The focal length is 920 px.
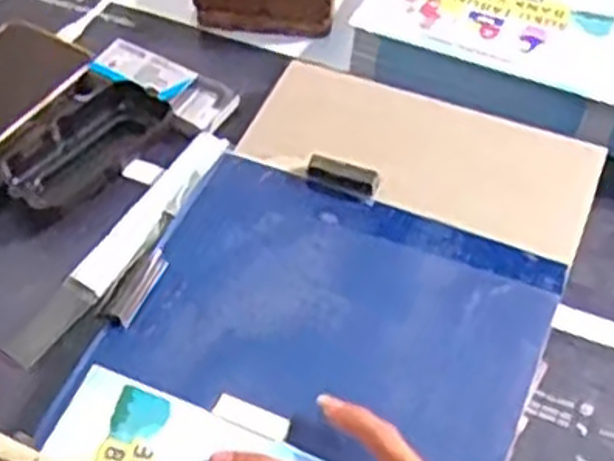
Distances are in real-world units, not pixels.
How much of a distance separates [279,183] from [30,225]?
0.487 ft

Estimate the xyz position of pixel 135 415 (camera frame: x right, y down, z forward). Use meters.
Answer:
(-0.083, 0.089, 0.445)

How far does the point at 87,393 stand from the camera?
453 mm

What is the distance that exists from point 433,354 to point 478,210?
9.6cm

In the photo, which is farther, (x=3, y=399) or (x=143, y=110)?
(x=143, y=110)

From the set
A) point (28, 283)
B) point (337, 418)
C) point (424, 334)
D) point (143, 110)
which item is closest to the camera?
point (337, 418)

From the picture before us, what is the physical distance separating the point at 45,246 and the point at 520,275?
0.269 metres

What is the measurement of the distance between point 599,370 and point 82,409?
0.267m

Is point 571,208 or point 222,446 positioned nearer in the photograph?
point 222,446

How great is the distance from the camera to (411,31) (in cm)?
58.9

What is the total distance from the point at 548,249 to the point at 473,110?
11.0 cm

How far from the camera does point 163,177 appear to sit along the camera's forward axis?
0.565 metres

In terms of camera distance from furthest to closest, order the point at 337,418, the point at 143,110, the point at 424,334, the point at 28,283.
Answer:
1. the point at 143,110
2. the point at 28,283
3. the point at 424,334
4. the point at 337,418

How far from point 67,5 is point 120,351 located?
0.322 metres

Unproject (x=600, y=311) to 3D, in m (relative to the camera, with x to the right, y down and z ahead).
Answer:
(0.160, 0.044, 0.511)

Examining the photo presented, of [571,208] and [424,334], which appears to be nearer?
[424,334]

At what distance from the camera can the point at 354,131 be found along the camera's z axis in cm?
55.9

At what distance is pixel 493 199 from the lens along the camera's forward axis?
528mm

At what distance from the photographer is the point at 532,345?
477mm

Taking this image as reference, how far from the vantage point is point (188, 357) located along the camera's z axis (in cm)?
46.2

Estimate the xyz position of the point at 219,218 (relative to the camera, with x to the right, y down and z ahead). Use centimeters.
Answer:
(-4.9, -0.7, 51.8)

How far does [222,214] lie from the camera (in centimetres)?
51.9

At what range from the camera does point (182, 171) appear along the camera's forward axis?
56.8cm
